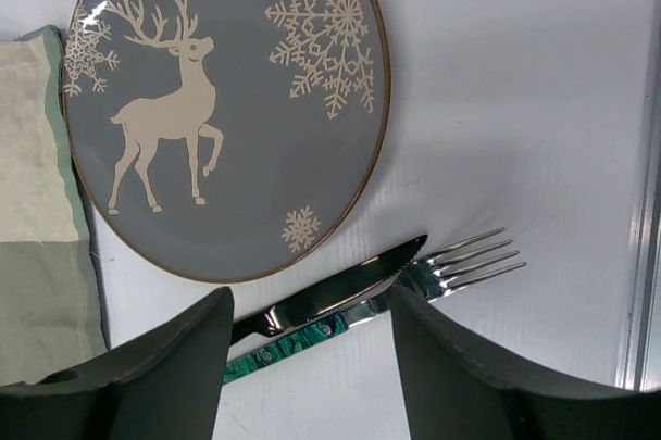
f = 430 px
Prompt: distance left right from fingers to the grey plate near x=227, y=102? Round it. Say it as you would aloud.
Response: Left: five centimetres.

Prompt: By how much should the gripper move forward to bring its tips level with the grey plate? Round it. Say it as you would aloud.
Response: Fourteen centimetres.

